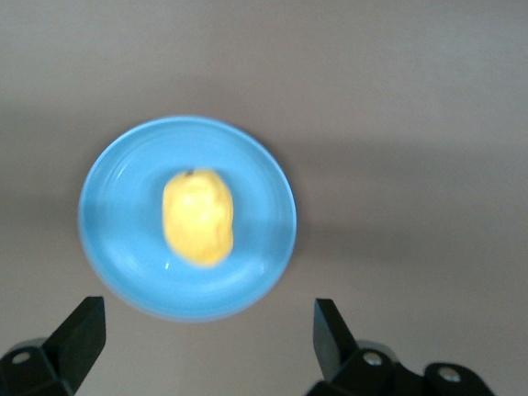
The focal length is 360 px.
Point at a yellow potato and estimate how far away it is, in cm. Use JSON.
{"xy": [197, 217], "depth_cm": 29.2}
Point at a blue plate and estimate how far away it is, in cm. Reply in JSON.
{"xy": [115, 249], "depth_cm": 34.6}
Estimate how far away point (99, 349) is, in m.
0.145
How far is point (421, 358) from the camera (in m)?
0.387
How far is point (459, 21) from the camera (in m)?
0.302
